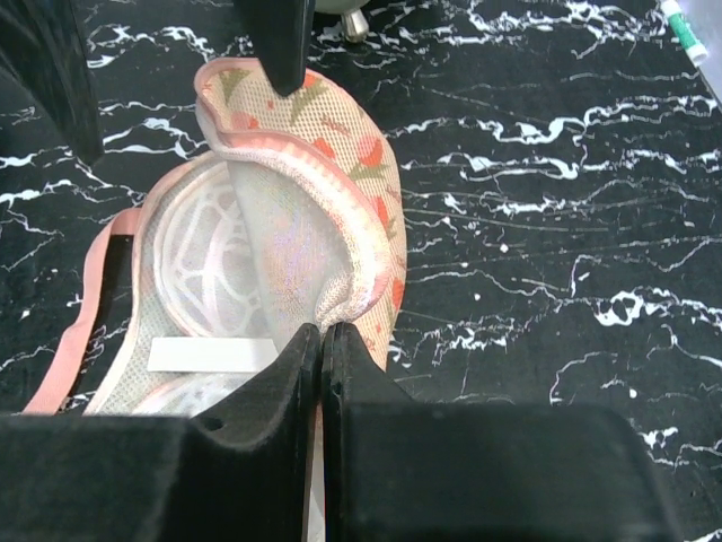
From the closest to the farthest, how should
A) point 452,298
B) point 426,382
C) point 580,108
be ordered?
point 426,382, point 452,298, point 580,108

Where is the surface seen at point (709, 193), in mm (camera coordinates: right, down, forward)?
(299, -66, 423)

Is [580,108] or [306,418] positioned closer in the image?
[306,418]

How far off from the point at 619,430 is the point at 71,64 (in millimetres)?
151

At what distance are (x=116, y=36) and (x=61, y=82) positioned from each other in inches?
14.42

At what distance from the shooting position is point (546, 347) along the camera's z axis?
0.349m

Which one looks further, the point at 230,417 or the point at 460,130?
the point at 460,130

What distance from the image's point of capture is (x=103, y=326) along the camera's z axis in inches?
12.81

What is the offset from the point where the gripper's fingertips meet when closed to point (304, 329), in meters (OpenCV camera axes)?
(-0.004, -0.003, -0.016)

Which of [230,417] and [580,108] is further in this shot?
[580,108]

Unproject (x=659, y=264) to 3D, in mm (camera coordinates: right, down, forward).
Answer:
(235, -5, 388)

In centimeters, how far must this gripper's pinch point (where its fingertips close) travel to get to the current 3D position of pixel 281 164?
5.4

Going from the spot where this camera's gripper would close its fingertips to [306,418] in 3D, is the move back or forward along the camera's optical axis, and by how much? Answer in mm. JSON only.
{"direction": "back", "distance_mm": 44}

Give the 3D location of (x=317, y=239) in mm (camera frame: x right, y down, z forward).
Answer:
(-14, -10, 152)

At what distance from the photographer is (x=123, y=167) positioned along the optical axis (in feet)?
1.243

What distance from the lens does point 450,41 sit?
470mm

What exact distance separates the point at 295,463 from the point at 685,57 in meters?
0.584

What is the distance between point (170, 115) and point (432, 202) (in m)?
0.228

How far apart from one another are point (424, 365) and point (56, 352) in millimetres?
245

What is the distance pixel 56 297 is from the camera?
33.1 cm

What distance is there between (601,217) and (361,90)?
0.753ft

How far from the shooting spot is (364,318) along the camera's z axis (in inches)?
5.79

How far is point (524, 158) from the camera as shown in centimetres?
41.9

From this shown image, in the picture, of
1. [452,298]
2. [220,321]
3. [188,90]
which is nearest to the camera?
[220,321]

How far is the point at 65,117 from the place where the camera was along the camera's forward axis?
0.460 ft

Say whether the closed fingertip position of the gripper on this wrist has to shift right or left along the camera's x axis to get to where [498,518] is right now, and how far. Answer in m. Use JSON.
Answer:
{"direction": "right", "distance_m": 0.019}

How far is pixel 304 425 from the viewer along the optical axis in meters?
0.102
